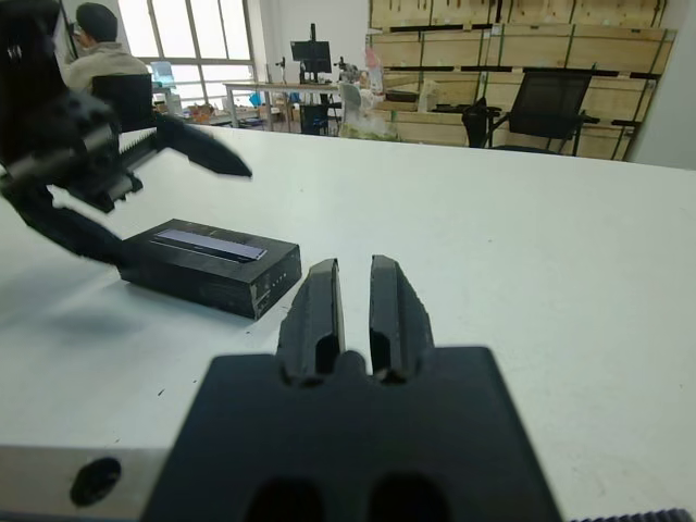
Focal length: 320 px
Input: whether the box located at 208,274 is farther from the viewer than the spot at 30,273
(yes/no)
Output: no
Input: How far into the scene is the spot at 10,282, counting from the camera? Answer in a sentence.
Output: The z-distance from the camera to the spot at 10,282 is 22.2 cm.
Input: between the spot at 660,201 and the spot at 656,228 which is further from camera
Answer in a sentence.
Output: Of the spot at 660,201 and the spot at 656,228, the camera is farther from the spot at 660,201.
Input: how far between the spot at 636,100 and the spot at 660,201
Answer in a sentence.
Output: In the real scene, the spot at 636,100 and the spot at 660,201 are separated by 233.8 cm, point to point.
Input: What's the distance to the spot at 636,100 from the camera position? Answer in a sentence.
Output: From the lens, the spot at 636,100 is about 197.2 cm away.
